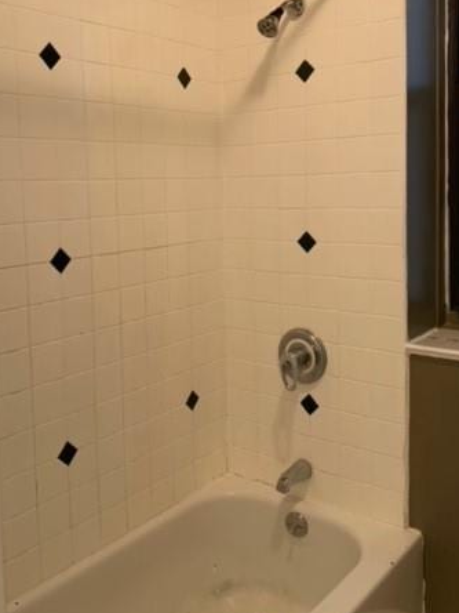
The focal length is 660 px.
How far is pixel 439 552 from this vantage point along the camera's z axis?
81.0 inches

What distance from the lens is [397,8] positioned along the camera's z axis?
1.83 metres

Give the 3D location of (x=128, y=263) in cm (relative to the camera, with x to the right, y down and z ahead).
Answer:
(-30, -13, 195)

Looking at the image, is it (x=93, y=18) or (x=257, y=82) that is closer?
(x=93, y=18)

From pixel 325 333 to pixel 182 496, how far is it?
728mm

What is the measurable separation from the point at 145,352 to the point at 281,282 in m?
0.51

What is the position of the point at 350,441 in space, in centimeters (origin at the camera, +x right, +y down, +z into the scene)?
(38, 42, 215)

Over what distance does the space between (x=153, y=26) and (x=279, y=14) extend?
39 cm

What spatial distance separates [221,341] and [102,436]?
60 centimetres

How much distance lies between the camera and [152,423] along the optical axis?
82.9 inches

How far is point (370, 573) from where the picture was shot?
1.87 meters

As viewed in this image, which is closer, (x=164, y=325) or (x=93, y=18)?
(x=93, y=18)

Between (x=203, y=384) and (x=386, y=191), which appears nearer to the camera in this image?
(x=386, y=191)

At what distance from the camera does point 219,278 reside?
91.7 inches

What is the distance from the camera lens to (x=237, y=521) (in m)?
2.31

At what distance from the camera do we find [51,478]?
180cm

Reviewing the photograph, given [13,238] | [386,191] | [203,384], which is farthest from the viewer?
[203,384]

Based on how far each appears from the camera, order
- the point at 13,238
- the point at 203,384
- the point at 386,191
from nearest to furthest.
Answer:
the point at 13,238
the point at 386,191
the point at 203,384

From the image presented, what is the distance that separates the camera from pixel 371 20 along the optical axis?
1879 mm

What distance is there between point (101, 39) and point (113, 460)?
3.96 feet

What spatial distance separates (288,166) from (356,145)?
0.79 feet

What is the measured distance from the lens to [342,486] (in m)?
2.18

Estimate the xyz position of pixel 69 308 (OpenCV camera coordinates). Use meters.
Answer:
(-0.43, 0.00, 1.79)
